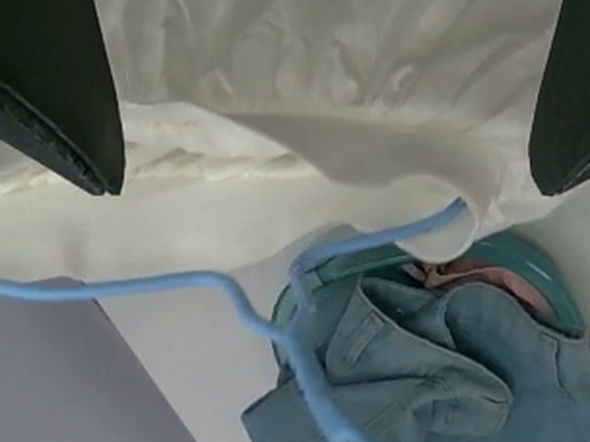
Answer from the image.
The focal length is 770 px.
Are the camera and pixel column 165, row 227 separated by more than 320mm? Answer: no
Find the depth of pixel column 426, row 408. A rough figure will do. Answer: 548mm
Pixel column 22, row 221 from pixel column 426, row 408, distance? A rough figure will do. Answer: 409mm
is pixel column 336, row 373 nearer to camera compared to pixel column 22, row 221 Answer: no
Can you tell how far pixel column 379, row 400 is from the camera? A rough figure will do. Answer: 546mm
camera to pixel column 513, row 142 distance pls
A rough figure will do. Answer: 204mm
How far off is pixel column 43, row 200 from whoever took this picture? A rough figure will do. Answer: 202mm
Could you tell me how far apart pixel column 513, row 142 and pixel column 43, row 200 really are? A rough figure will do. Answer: 125mm
